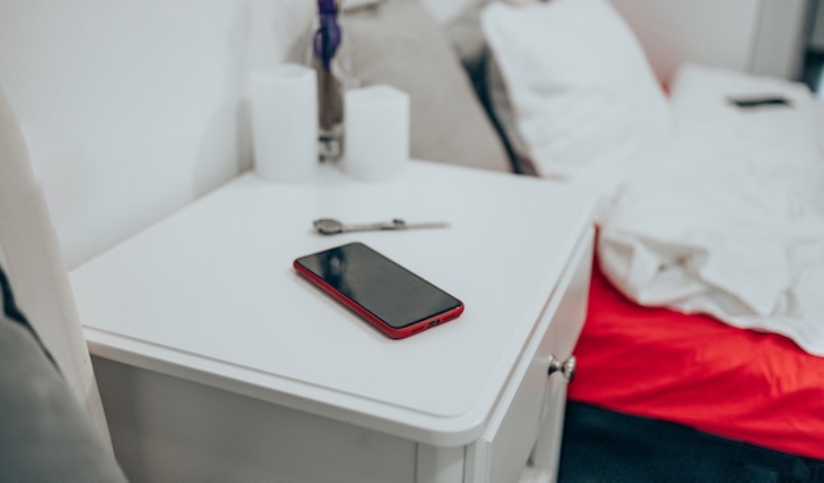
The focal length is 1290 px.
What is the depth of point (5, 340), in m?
0.880
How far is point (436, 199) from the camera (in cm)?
146.9
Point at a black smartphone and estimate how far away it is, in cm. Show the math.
Location: (379, 290)
Edges: (300, 257), (456, 317)
Size in pixels = sqrt((456 - 300)^2 + (317 - 257)^2) = 167 px
True size ≈ 15.6 cm
Depth = focal length * true size / size in pixels = 1290 * 15.6 / 167 = 120.5 cm
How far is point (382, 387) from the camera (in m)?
1.085
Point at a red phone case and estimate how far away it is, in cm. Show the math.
Location: (375, 319)
Edges: (292, 265), (445, 323)
Size in pixels = sqrt((445 - 292)^2 + (323 - 265)^2) = 164 px
True size ≈ 14.7 cm
Depth = focal length * true size / size in pixels = 1290 * 14.7 / 164 = 115.6 cm
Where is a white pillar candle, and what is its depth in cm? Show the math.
Location: (284, 121)
Edges: (283, 63), (286, 180)
Size in pixels = sqrt((286 - 283)^2 + (180 - 63)^2) = 117 px
True size ≈ 13.6 cm
Depth = focal length * true size / size in pixels = 1290 * 13.6 / 117 = 149.9 cm
